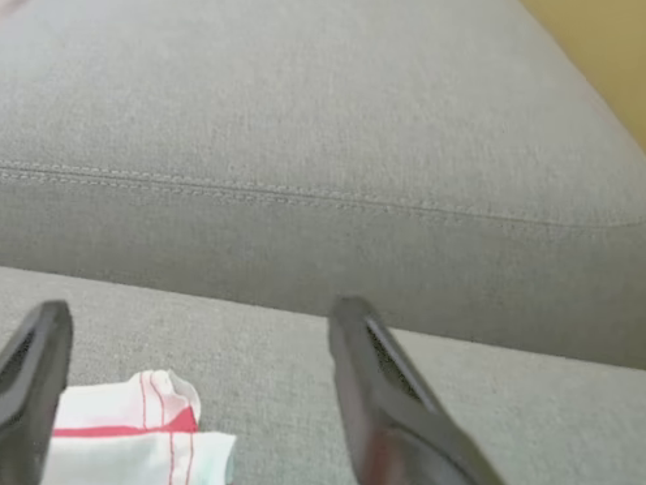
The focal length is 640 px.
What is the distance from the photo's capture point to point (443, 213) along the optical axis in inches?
16.51

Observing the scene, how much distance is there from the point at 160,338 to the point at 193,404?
0.04 m

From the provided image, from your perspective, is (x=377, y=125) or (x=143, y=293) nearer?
(x=143, y=293)

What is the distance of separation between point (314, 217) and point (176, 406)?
0.23m

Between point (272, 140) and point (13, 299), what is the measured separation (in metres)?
0.23

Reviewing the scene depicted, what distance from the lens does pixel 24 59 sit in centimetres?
46.4

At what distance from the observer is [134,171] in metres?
0.40

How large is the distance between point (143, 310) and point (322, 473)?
3.85 inches

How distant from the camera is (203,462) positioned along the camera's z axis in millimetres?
168

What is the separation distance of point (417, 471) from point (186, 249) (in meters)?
0.34

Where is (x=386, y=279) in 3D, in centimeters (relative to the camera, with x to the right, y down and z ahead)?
(3.8, 2.4, 42.0)

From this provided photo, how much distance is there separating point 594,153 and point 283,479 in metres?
0.37

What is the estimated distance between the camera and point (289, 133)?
430mm

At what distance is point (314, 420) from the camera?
0.681 feet

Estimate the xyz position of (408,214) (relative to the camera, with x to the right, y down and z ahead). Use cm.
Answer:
(5.0, -1.7, 41.6)

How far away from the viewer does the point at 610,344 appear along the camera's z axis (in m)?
0.46

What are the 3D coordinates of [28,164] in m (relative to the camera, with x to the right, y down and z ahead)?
(-0.190, -0.051, 0.393)

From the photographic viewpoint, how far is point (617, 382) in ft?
0.87

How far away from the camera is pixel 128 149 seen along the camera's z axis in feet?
1.33
